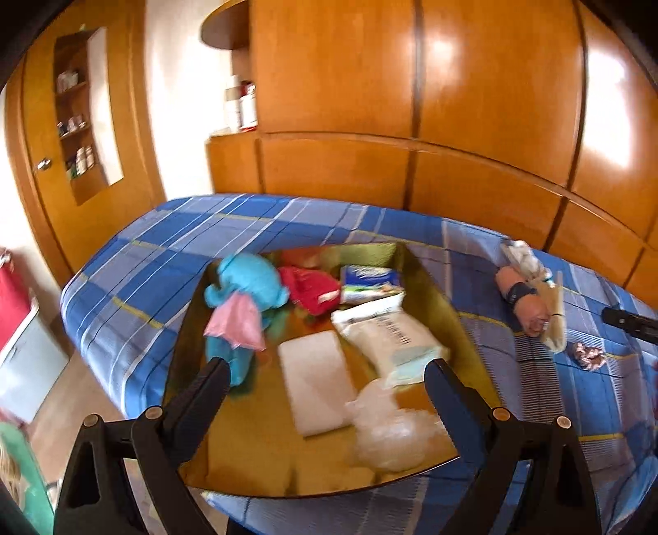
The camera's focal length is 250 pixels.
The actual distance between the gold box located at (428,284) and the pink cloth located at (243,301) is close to 8 inches.
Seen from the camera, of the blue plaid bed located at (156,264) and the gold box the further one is the blue plaid bed.
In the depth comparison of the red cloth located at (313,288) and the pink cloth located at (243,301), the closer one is the pink cloth.
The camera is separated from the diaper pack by 10 inches.
